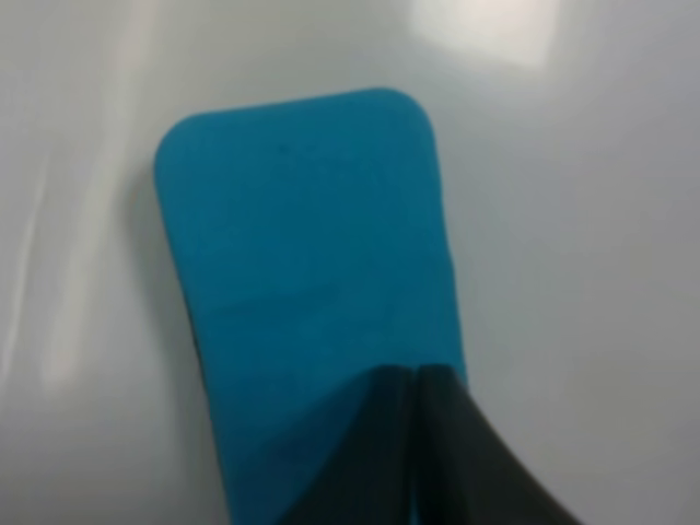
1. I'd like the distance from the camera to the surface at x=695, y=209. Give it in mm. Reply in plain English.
From where the picture was taken, the surface at x=695, y=209 is about 136 millimeters away.
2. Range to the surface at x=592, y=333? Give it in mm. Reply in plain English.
The z-distance from the camera to the surface at x=592, y=333 is 134 millimeters.
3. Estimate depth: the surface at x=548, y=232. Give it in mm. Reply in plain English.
Relative to the camera, the surface at x=548, y=232 sits at a depth of 130 millimeters.
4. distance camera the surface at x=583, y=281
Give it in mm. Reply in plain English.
Looking through the camera, the surface at x=583, y=281 is about 132 millimeters away.
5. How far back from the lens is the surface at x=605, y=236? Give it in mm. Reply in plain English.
The distance between the camera and the surface at x=605, y=236 comes out to 133 millimeters.
